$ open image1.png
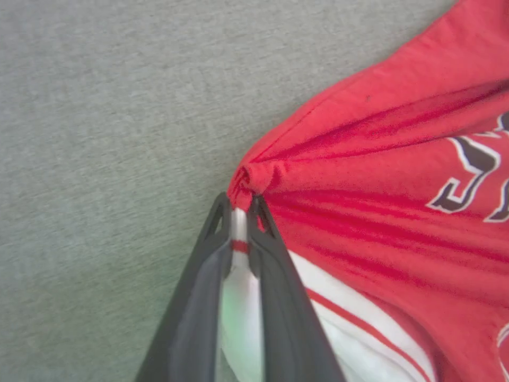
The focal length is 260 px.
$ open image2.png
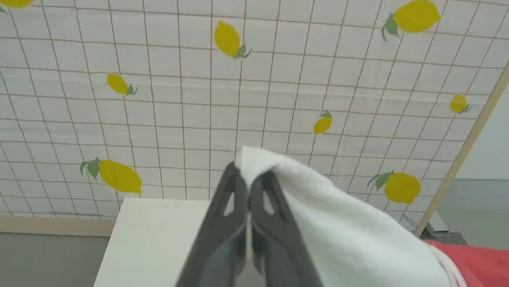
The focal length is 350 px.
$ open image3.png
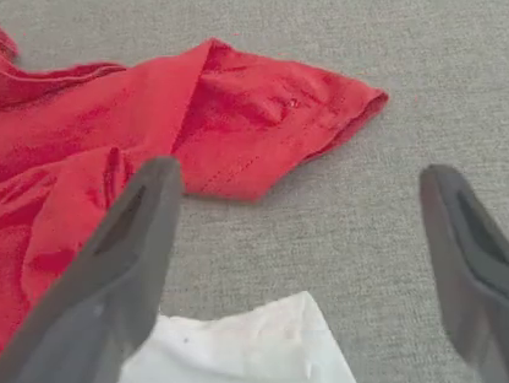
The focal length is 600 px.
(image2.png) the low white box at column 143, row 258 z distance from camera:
616 mm
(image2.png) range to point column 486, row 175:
1013 mm
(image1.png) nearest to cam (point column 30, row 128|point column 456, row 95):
point column 30, row 128
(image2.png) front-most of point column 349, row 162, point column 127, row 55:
point column 127, row 55
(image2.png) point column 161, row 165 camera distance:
671 mm
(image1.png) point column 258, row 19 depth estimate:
128 mm
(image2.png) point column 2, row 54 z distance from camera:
513 mm
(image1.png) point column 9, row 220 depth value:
104 mm
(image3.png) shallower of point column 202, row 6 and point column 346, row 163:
point column 346, row 163
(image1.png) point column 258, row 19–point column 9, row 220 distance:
154 mm
